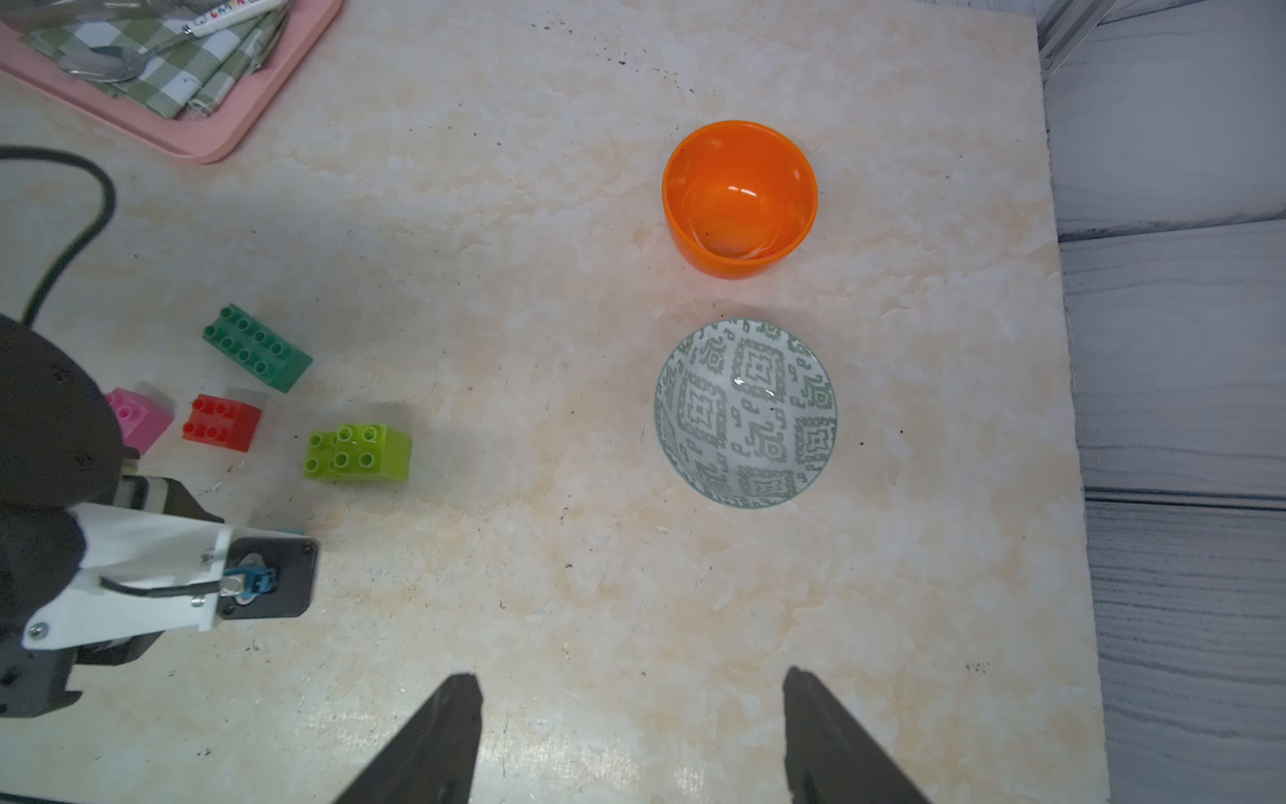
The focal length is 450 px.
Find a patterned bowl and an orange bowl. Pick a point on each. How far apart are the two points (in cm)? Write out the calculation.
Patterned bowl: pixel (747, 414), depth ≈ 32.1 cm
Orange bowl: pixel (739, 182), depth ≈ 34.6 cm
Gap across the image ≈ 16.7 cm
Depth gap = 34.6 - 32.1 = 2.5 cm
Straight-line distance = √(gap across the image² + depth gap²) = √(16.7² + 2.5²) = 16.9 cm
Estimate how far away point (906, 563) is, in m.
0.319
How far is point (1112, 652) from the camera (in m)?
0.313
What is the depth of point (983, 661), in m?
0.308
